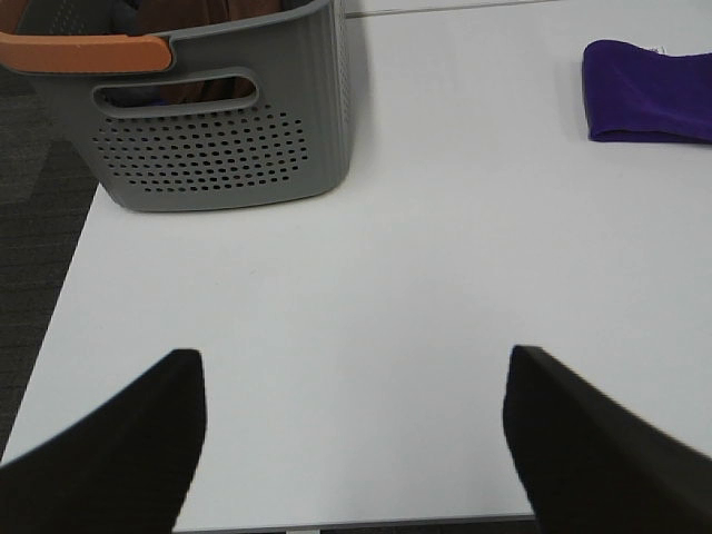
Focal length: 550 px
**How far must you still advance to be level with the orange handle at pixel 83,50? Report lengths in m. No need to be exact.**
Approximately 0.28 m.

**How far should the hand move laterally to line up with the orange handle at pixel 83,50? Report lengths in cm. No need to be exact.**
Around 17 cm left.

